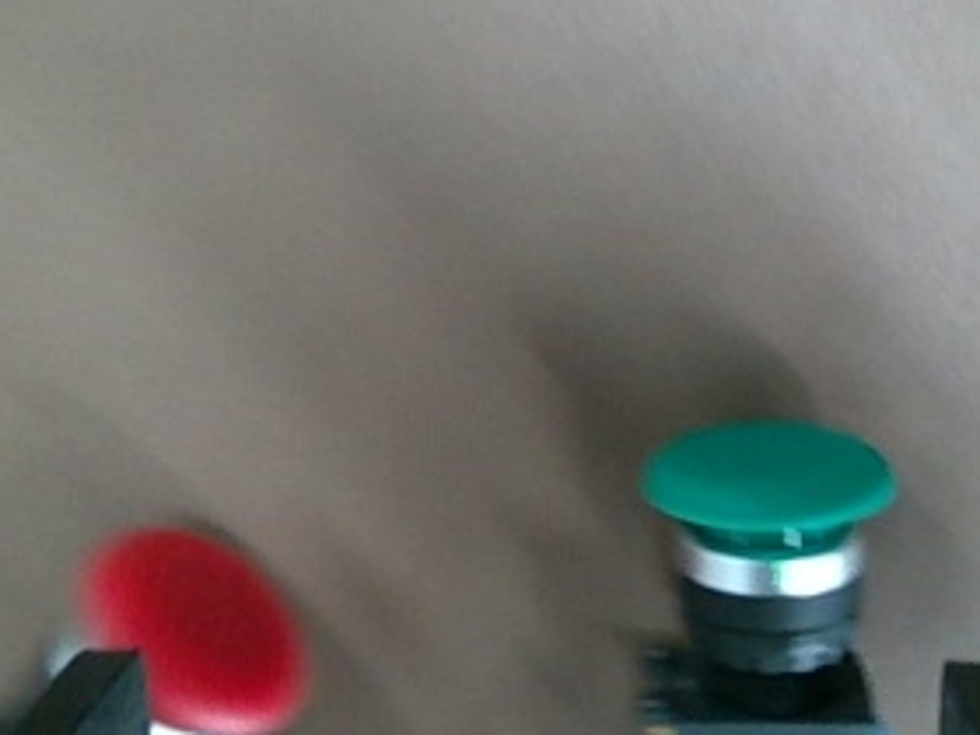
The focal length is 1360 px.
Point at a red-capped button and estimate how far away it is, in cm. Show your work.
Pixel: (173, 596)
Endpoints: (116, 539), (280, 727)
Apparent span = sqrt((280 - 116)^2 + (727 - 539)^2) = 249 px
Actual span: about 3.9 cm
Distance from the camera = focal length * actual span / apparent span = 1360 * 3.9 / 249 = 21.3 cm
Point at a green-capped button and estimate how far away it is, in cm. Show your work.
Pixel: (764, 491)
Endpoints: (649, 496), (893, 480)
Apparent span = sqrt((893 - 649)^2 + (496 - 480)^2) = 245 px
Actual span: about 3.6 cm
Distance from the camera = focal length * actual span / apparent span = 1360 * 3.6 / 245 = 20.0 cm
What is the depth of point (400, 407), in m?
0.228
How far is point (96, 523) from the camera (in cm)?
23.2
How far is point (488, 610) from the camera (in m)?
0.230
